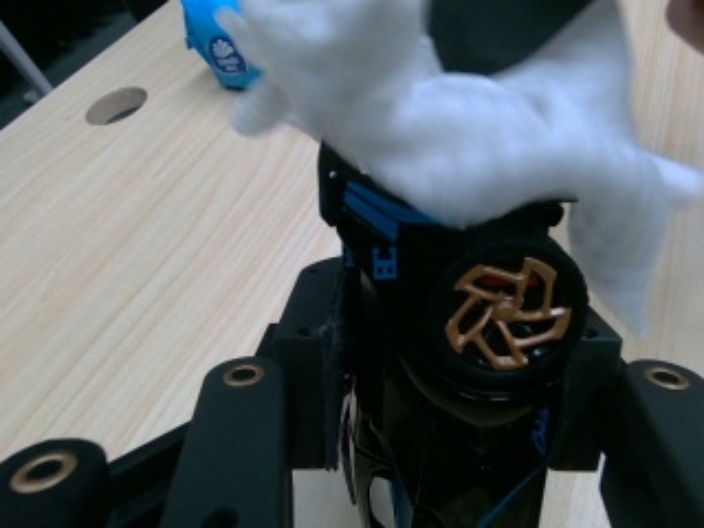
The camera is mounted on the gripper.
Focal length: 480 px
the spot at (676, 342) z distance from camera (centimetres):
18.2
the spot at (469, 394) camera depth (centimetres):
7.3
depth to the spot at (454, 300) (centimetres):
7.1
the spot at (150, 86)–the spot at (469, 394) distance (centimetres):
39.9
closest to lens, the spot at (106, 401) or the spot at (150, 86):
spot at (106, 401)
